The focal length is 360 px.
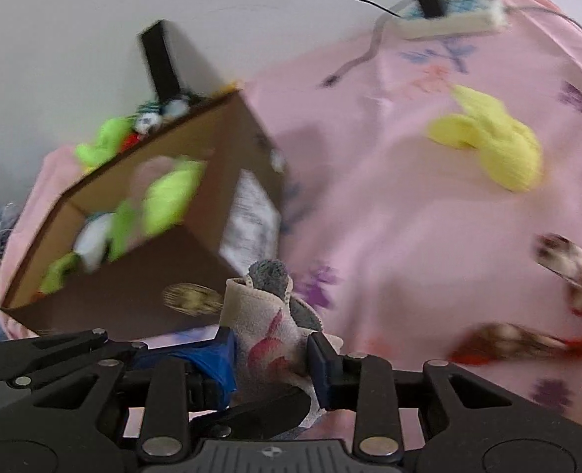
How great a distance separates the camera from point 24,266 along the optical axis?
0.39 m

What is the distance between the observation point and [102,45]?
2.103ft

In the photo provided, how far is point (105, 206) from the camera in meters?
0.48

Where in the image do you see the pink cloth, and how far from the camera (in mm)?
[424,233], 267 mm

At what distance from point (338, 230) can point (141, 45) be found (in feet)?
1.95

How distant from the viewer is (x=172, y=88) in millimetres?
639

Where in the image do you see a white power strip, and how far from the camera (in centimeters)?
(448,25), 43.8 centimeters

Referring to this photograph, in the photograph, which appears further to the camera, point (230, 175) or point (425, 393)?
point (230, 175)

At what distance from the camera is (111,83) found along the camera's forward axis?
71.3 cm

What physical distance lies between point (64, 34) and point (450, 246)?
2.780ft

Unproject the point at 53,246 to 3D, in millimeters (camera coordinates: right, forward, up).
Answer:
(-327, 436, -12)

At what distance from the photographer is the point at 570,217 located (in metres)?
0.21

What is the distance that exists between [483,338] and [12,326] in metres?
0.84

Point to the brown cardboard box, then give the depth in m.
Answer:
(156, 293), 0.268 m

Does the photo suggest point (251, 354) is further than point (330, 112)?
No

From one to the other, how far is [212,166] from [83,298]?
15.6 centimetres

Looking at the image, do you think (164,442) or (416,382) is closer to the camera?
(164,442)

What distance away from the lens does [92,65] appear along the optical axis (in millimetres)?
679

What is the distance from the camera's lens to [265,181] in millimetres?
354

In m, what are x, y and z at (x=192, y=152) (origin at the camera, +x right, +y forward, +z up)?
(-0.116, 0.417, 0.100)
